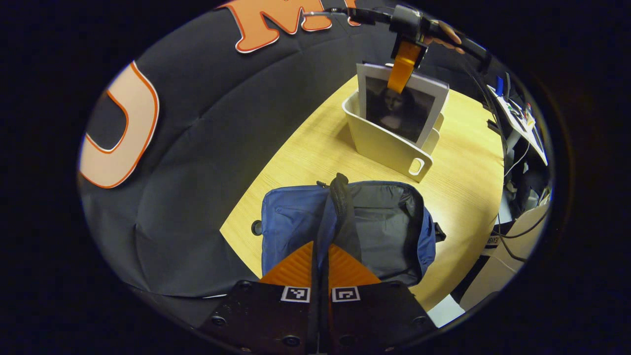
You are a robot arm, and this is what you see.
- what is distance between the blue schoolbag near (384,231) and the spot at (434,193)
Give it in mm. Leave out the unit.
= 202
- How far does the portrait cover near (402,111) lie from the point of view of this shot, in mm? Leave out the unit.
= 246
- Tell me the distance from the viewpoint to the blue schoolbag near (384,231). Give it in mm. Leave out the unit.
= 303
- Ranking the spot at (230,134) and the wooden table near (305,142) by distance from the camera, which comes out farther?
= wooden table near (305,142)
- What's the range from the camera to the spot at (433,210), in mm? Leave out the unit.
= 327
